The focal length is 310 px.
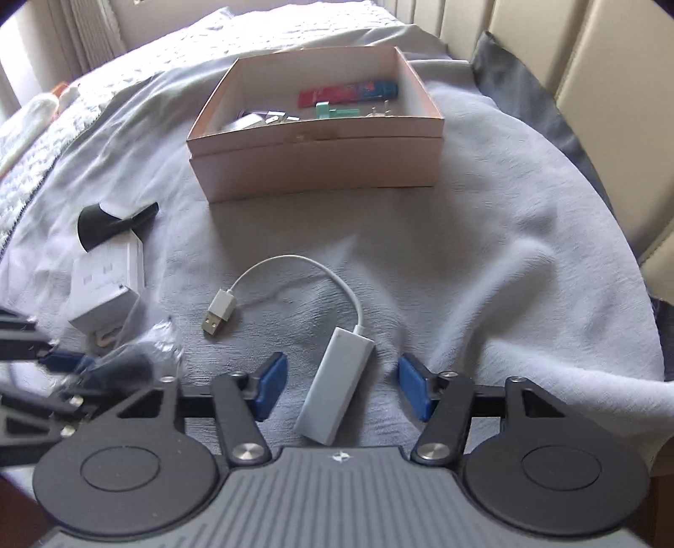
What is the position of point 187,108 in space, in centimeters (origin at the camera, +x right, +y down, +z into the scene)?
(-20.8, -23.8, 33.8)

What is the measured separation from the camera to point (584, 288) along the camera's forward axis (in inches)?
6.91

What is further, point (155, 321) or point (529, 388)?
point (155, 321)

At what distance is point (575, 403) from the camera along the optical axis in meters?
0.12

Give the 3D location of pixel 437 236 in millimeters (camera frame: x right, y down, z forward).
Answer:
(71, -36, 222)

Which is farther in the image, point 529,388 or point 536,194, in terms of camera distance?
point 536,194

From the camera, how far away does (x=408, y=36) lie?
41.2 centimetres

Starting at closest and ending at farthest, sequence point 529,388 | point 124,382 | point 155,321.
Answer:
point 529,388, point 124,382, point 155,321

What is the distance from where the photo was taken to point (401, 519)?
0.04 m

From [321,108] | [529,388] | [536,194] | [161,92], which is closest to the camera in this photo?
[529,388]

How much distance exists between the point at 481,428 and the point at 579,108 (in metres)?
0.29

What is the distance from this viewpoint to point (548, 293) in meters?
0.19

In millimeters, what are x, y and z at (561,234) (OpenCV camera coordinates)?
(171, -40, 199)

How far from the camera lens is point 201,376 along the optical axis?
6.71 inches

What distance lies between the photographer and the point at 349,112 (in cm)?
28.6

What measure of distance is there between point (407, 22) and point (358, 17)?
0.16 meters

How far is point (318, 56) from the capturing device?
0.30 m

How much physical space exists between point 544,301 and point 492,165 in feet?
0.47

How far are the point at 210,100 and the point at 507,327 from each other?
304mm

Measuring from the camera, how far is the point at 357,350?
6.25 inches

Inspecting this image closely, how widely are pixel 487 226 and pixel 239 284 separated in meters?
0.19

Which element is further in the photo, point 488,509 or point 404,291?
point 404,291
